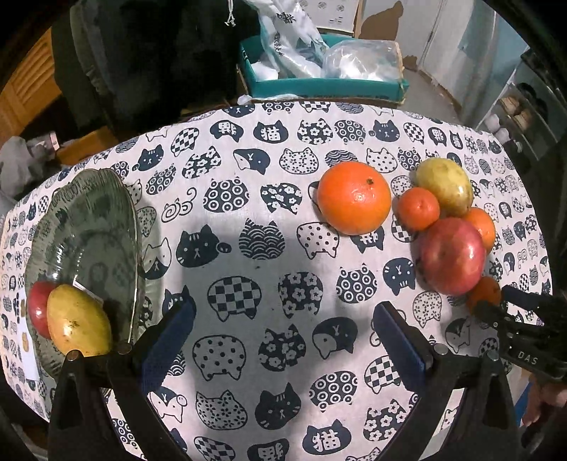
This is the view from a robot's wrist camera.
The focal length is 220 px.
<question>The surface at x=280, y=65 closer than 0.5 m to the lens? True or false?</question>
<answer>true</answer>
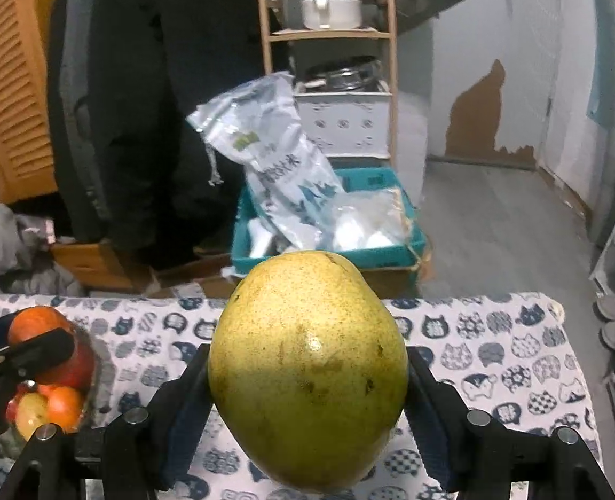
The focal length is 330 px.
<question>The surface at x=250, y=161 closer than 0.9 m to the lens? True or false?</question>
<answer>true</answer>
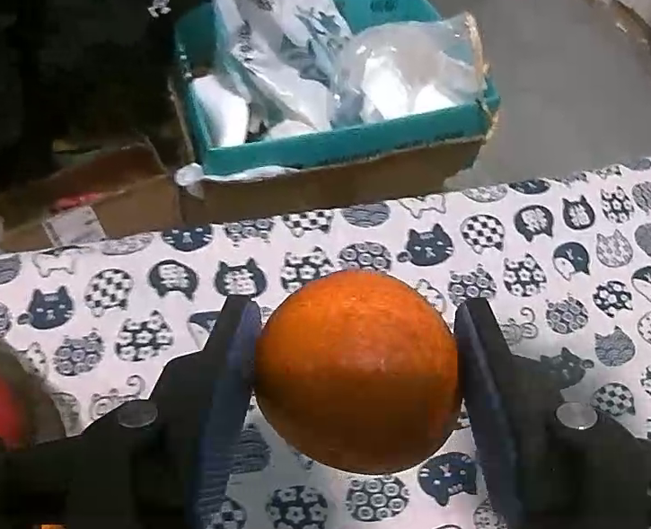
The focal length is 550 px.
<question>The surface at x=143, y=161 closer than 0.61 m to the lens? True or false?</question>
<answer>false</answer>
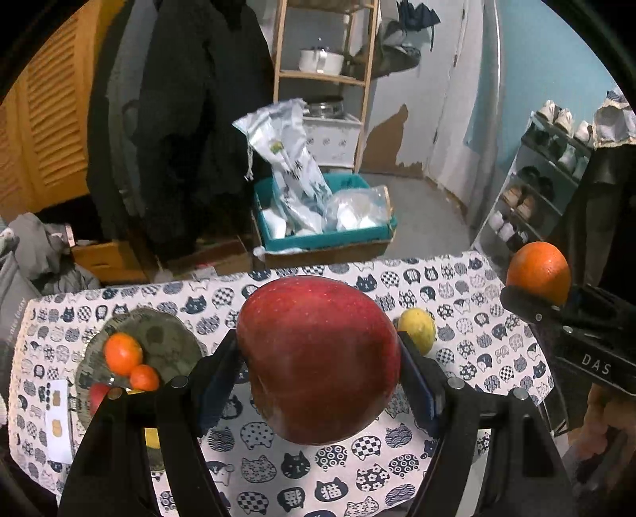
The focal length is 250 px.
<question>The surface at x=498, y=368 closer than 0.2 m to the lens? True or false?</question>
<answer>false</answer>
